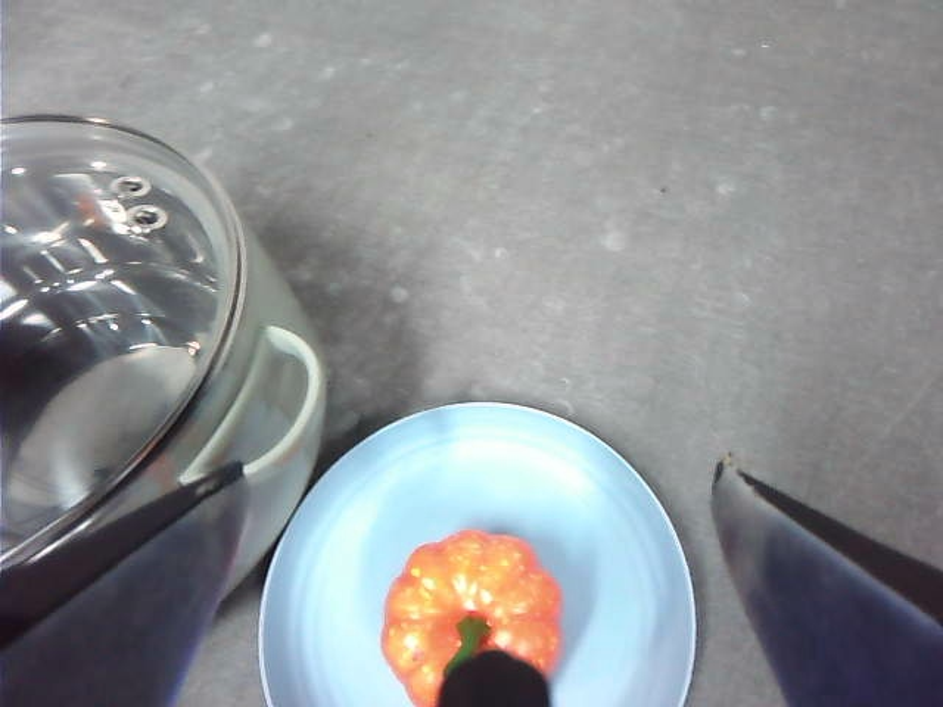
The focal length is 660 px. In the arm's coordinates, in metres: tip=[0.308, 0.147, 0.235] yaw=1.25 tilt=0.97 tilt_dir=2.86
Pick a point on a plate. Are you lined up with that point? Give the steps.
Plate: pixel (590, 488)
Where the gripper would land, going straight down: (499, 646)
Gap right in the picture ≈ 0.047 m
Gap up in the picture ≈ 0.085 m
Picture right, in the arm's axes = (cos(yaw), sin(yaw)) = (cos(1.25), sin(1.25)) = (0.315, 0.949)
Picture up, in the arm's axes = (-sin(yaw), cos(yaw)) = (-0.949, 0.315)
Move = gap right · picture right + gap up · picture up = 0.047 · (0.315, 0.949) + 0.085 · (-0.949, 0.315) = (-0.066, 0.071) m
New position = tip + move = (0.308, 0.147) + (-0.066, 0.071) = (0.242, 0.218) m
Length of the move = √((-0.066)² + 0.071²) = 0.097 m
Lined up (within 0.02 m)? 0.097 ≥ 0.02, so no
